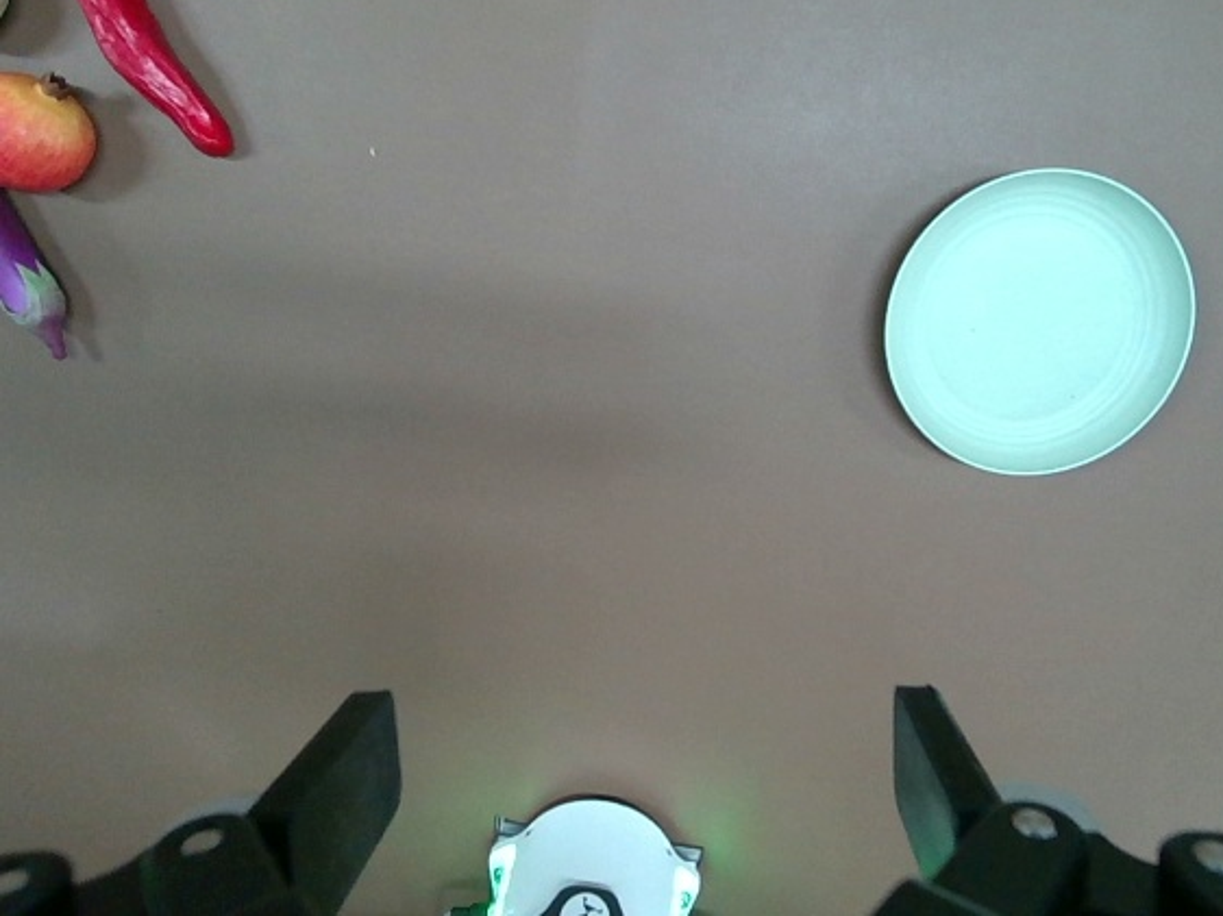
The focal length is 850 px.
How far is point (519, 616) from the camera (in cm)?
69.6
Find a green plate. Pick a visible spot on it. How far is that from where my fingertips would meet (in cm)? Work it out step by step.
Where the fingertips would meet: at (645, 703), depth ~ 16.4 cm
Green plate: at (1041, 320), depth ~ 63.0 cm
Ahead = object depth - fingertip depth = 63.0 - 16.4 = 46.6 cm
Right of the fingertips ~ 26.6 cm
Down from the fingertips ~ -11.7 cm
Straight-line distance = sqrt(ahead**2 + right**2 + down**2) = sqrt(46.6**2 + 26.6**2 + (-11.7)**2) = 54.9 cm
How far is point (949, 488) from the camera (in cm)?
66.5
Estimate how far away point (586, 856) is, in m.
0.688
